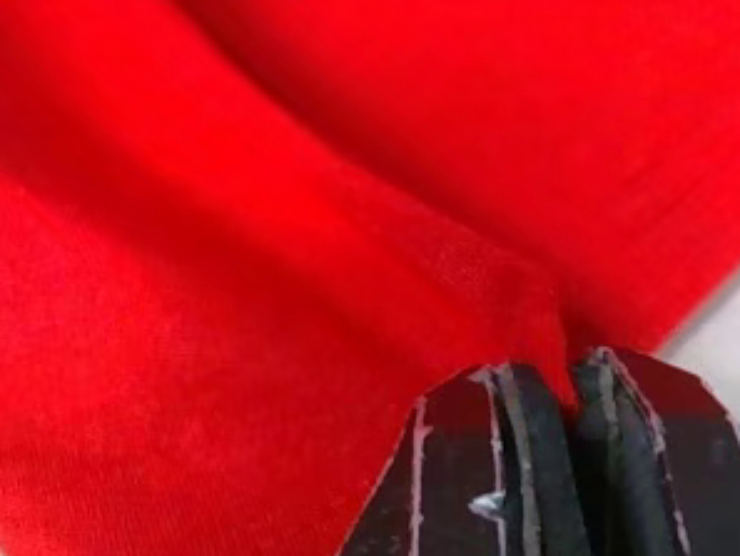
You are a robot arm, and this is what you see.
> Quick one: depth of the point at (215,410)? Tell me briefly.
Roughly 4.1 inches from the viewpoint.
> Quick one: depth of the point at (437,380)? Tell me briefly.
Roughly 4.1 inches from the viewpoint.
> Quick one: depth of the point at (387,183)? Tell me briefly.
Roughly 4.4 inches from the viewpoint.
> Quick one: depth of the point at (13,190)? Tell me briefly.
Roughly 4.5 inches from the viewpoint.
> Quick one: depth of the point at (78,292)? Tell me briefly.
Roughly 4.4 inches from the viewpoint.
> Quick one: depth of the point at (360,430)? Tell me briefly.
Roughly 4.0 inches from the viewpoint.
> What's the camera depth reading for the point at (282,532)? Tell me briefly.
Close to 3.9 inches.
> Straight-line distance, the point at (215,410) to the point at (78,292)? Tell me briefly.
About 0.8 inches, straight-line.
